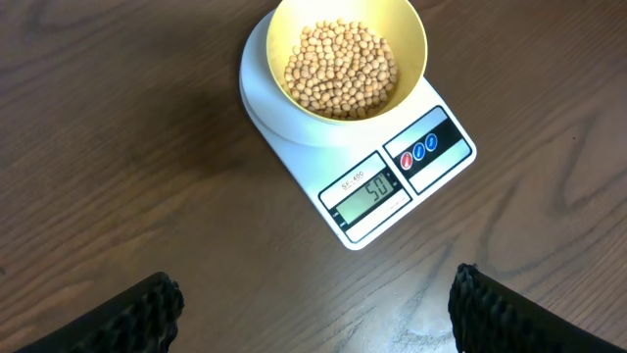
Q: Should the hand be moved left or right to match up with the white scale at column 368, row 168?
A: right
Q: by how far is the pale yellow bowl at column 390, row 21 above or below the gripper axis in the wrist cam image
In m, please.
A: up 0.073 meters
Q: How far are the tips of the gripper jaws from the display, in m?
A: approx. 0.194 meters
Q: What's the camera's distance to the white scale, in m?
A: approx. 0.283 meters
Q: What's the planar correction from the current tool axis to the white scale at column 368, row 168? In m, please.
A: right 0.047 meters, down 0.045 meters
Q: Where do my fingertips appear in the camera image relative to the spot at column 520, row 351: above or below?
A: above
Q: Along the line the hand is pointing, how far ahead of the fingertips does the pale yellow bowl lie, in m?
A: approx. 0.218 meters
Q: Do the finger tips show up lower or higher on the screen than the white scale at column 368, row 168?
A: lower
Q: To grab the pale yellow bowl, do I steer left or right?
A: right
